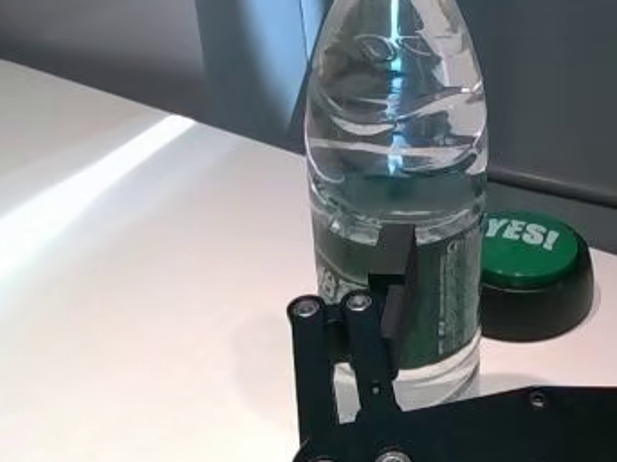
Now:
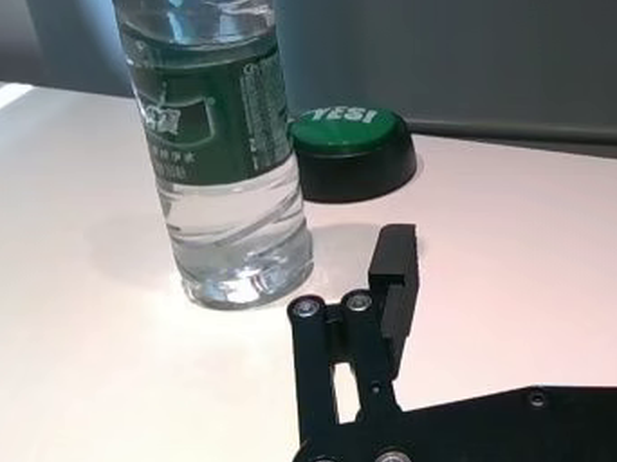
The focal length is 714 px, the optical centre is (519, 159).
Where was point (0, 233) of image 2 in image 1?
[147, 324]
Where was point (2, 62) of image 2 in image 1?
[166, 86]
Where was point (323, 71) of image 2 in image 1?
hidden
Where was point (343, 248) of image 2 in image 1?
hidden
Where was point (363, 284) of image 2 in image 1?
out of view
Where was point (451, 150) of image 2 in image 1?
out of view
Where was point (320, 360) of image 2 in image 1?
on the gripper
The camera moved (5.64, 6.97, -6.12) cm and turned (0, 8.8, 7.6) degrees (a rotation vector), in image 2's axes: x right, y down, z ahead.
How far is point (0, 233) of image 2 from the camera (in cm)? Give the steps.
Match in image 1: (147, 324)
Lens distortion: too large to triangulate
Depth ≈ 38.3 cm
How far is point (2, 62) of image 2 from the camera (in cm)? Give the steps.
Match in image 1: (166, 86)
Lens distortion: too large to triangulate
Depth ≈ 64.1 cm
